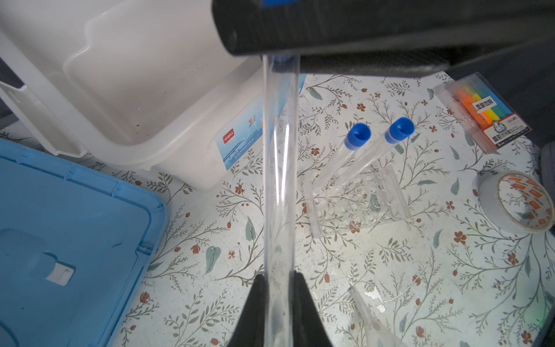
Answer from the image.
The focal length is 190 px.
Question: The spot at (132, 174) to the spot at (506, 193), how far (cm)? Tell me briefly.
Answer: approx 60.0cm

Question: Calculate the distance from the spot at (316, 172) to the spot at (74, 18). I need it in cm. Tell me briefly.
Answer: 33.7cm

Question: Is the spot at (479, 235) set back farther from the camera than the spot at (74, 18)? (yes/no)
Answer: yes

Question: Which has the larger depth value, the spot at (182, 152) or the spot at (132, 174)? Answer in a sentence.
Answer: My answer is the spot at (132, 174).

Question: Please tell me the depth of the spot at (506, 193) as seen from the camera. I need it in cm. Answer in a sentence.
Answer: That's 32.2cm.

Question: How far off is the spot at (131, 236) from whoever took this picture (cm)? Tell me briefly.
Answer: Somewhere near 26.3cm.

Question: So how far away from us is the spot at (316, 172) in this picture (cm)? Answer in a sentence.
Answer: The depth is 31.6cm.

